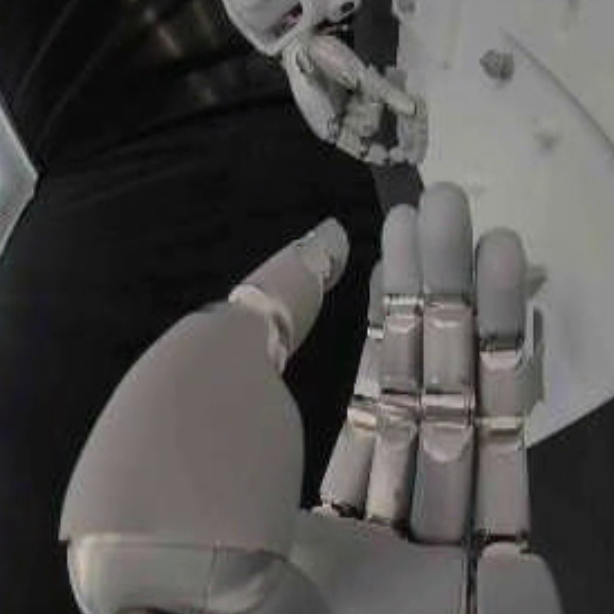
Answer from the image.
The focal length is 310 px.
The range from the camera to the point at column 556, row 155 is 129 millimetres.
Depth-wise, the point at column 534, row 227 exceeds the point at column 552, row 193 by 21 millimetres.
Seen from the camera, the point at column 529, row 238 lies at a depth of 165 millimetres.
